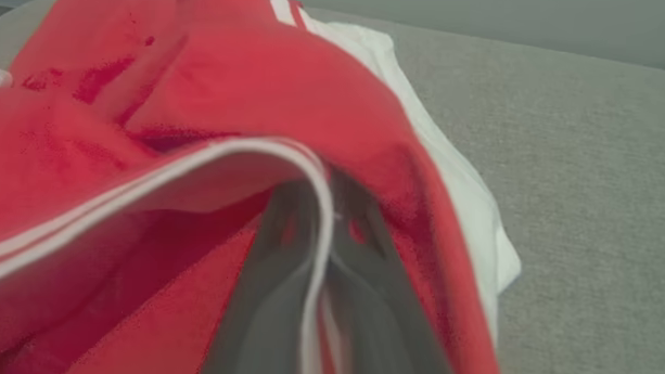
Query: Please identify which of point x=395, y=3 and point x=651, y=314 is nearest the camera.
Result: Point x=651, y=314, it seems.
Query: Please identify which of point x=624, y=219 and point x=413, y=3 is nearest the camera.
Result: Point x=624, y=219, it seems.
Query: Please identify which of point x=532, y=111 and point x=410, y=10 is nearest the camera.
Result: Point x=532, y=111, it seems.
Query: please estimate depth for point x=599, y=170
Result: Its depth is about 250 millimetres.
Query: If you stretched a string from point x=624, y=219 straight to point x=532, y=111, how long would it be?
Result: Straight line: 65 millimetres.
